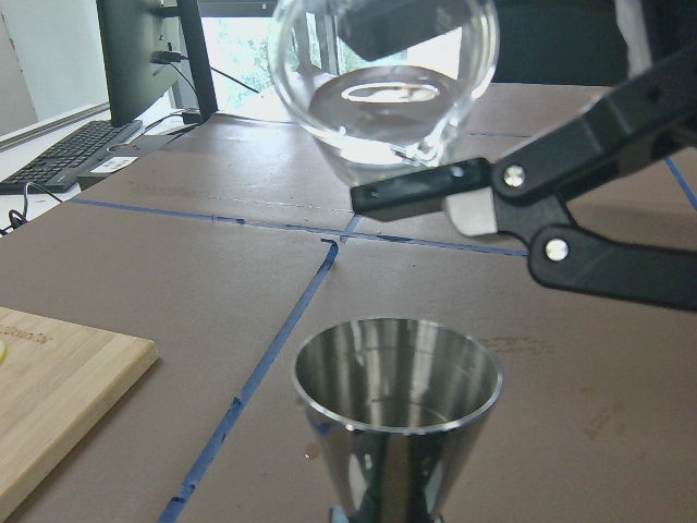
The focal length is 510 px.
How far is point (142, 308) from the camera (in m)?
0.473
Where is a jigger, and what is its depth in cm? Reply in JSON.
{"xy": [398, 392], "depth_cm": 19.1}
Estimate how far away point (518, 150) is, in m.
0.115
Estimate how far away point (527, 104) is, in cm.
103.2
